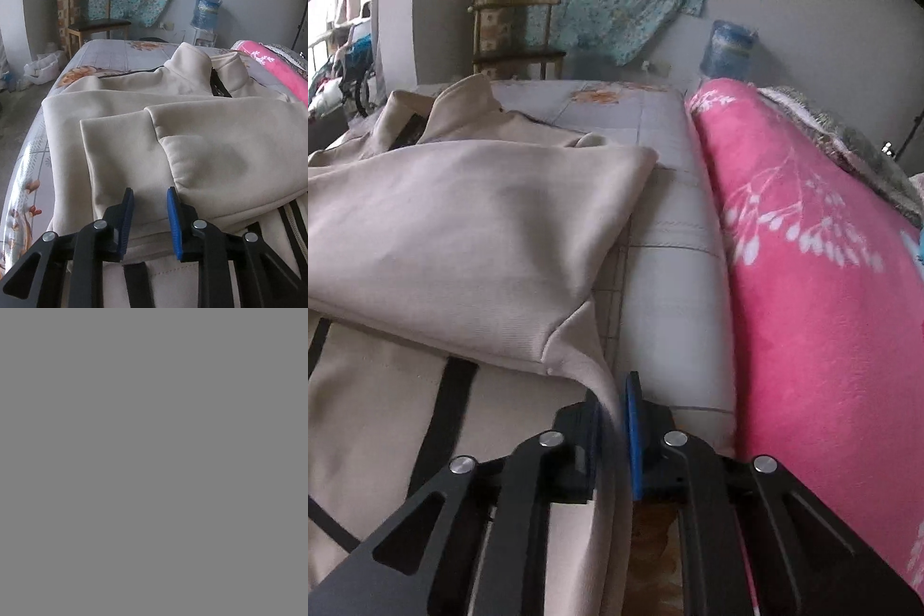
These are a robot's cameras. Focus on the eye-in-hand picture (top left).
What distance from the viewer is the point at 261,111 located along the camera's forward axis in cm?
21.1

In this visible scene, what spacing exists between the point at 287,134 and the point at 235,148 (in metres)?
0.12

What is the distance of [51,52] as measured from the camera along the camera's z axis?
3.875 feet

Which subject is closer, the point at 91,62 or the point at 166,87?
the point at 166,87

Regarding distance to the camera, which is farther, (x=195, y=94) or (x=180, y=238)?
(x=195, y=94)

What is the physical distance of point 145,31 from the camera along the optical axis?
1.54m

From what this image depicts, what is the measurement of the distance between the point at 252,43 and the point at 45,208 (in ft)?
3.02

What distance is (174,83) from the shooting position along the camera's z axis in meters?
0.24

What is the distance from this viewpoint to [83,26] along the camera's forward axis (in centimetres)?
88.2

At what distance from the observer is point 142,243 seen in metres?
0.10

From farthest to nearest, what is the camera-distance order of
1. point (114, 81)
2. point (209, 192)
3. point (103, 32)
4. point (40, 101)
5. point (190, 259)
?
point (103, 32), point (40, 101), point (114, 81), point (209, 192), point (190, 259)

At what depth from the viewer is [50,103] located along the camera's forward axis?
0.553ft

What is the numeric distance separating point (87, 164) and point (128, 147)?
37mm

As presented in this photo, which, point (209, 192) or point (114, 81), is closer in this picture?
point (209, 192)

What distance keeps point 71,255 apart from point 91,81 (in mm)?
206

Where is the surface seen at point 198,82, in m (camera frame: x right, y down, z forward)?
(0.070, -0.112, 0.243)

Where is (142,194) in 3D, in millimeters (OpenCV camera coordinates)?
(-9, 29, 120)

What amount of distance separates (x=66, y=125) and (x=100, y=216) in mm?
96

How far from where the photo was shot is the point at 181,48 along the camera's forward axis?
24.2 centimetres

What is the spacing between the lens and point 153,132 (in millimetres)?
153

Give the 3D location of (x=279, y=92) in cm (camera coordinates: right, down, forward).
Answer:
(31.6, -15.3, 32.3)

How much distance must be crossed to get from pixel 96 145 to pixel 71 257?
0.303ft

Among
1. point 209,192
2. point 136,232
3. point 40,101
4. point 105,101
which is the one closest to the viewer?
point 136,232
